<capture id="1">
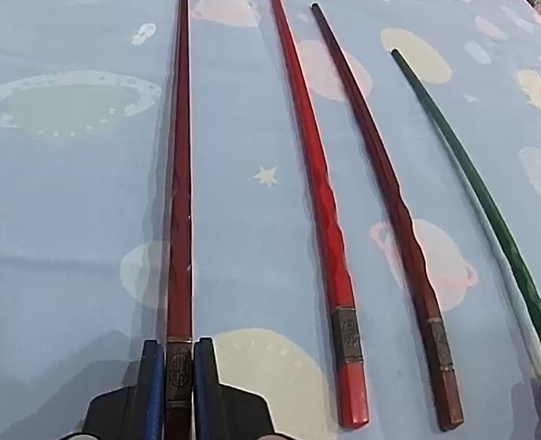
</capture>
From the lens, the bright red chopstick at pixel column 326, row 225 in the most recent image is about 17.7 cm away.
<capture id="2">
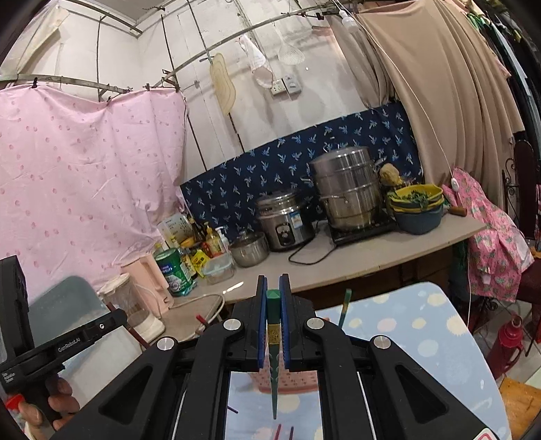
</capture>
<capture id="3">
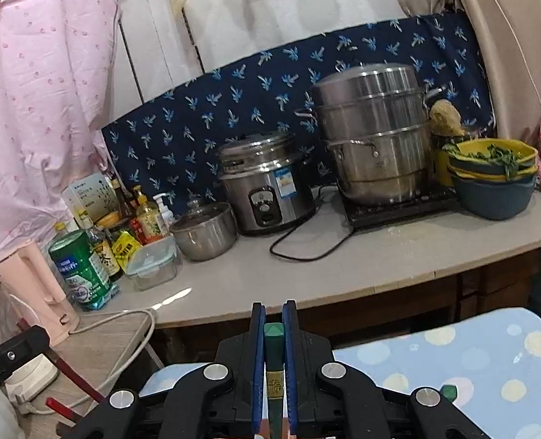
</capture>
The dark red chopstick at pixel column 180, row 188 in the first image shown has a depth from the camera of 16.1 cm.
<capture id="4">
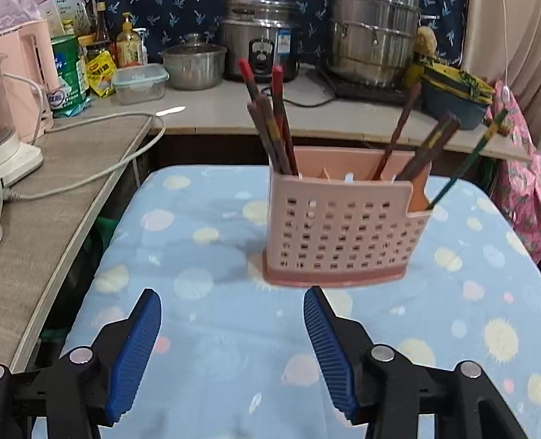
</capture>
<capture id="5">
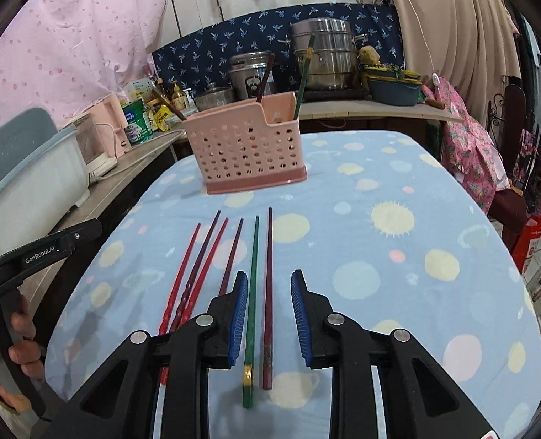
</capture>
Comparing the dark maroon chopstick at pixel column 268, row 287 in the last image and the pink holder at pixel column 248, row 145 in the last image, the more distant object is the pink holder.
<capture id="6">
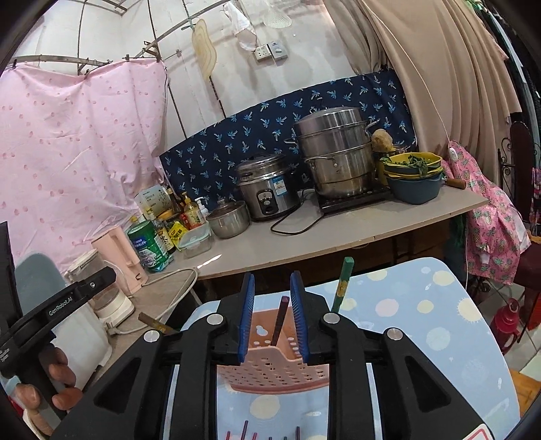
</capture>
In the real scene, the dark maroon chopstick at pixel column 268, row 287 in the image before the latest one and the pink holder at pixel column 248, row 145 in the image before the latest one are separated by 22.1 cm, point to point.
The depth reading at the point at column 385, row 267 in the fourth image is 36.1 cm.
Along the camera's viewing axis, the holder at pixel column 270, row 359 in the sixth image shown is 21.9 cm out.
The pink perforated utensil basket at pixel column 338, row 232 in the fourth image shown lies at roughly 31.5 cm from the camera.
